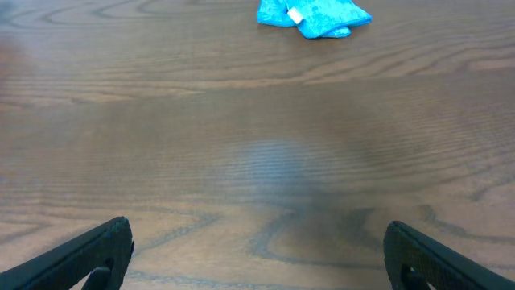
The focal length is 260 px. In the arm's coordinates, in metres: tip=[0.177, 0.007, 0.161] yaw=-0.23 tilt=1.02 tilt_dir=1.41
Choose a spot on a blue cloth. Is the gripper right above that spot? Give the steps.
Blue cloth: pixel (330, 15)
Spot straight below the gripper: (276, 285)
Offset right in the picture ~ 0.096 m
Offset up in the picture ~ 0.352 m
Picture right, in the arm's axes = (cos(yaw), sin(yaw)) = (cos(-0.23), sin(-0.23)) = (0.974, -0.228)
Picture up, in the arm's axes = (-sin(yaw), cos(yaw)) = (0.228, 0.974)
Move = offset right * picture right + offset up * picture up = 0.096 * (0.974, -0.228) + 0.352 * (0.228, 0.974) = (0.174, 0.321) m
New position = tip + move = (0.177, 0.007) + (0.174, 0.321) = (0.351, 0.328) m
Distance to move = sqrt(0.174**2 + 0.321**2) = 0.365 m
Lined up (within 0.02 m)? 0.365 >= 0.02, so no
